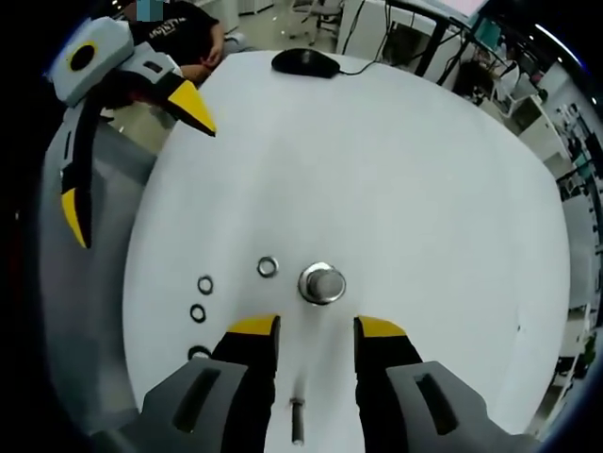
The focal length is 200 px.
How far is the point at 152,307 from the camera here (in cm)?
15.4

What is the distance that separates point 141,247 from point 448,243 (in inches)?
13.68

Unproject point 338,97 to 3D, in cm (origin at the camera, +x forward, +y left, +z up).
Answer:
(23.1, -4.2, 18.5)

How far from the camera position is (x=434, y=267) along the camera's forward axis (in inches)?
7.01

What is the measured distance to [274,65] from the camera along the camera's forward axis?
0.235 m

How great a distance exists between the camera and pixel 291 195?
0.189 meters

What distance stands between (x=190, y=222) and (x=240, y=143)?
10.3cm

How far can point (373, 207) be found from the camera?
7.51 inches

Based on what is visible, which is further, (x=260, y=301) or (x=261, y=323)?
(x=260, y=301)

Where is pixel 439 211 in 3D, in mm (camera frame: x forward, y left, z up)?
(194, -150, 22)

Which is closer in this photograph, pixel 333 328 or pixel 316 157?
pixel 333 328

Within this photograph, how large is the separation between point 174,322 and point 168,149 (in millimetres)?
213

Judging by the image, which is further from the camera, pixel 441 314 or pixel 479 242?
pixel 479 242

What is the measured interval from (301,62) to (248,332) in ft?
1.108

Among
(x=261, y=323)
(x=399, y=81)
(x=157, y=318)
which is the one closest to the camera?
(x=261, y=323)

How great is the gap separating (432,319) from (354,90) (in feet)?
1.037

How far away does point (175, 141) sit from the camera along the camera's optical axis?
206 mm

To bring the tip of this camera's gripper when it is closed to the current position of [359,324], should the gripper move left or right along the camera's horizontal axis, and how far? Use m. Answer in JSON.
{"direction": "right", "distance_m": 0.022}

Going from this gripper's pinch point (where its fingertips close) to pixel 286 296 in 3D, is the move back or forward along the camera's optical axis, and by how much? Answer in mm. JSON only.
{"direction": "forward", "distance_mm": 41}

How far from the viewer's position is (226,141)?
205 millimetres

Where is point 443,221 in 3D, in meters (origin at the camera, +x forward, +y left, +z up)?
(0.191, -0.154, 0.011)

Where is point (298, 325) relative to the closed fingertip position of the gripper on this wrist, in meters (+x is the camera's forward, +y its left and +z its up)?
(0.035, 0.013, -0.020)

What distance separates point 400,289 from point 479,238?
0.142m

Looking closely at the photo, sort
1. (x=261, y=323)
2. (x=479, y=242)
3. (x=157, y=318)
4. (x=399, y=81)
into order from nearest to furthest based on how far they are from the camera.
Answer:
(x=261, y=323) → (x=157, y=318) → (x=479, y=242) → (x=399, y=81)

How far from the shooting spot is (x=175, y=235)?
17.5 cm

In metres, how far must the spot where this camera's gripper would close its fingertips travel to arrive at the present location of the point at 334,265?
0.061

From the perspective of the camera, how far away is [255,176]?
19.4 cm
